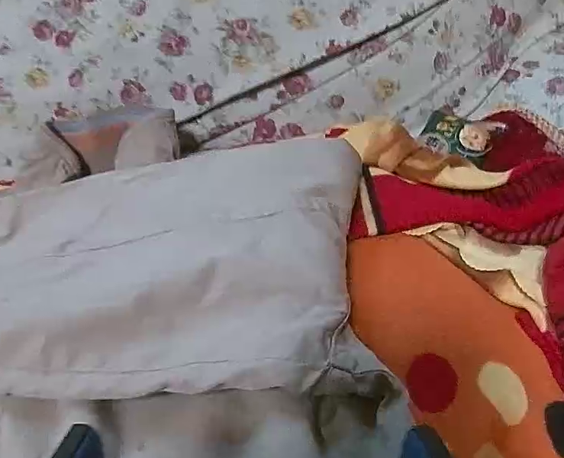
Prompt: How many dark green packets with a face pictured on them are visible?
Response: There is one such packet visible.

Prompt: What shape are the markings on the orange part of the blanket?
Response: Round spots

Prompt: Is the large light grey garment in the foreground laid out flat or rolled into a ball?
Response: The light grey garment is laid out flat.

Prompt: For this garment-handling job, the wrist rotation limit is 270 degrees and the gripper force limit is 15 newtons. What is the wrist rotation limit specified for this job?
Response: The wrist rotation limit is 270 degrees.

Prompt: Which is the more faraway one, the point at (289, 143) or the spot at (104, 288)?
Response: The point at (289, 143) is deeper.

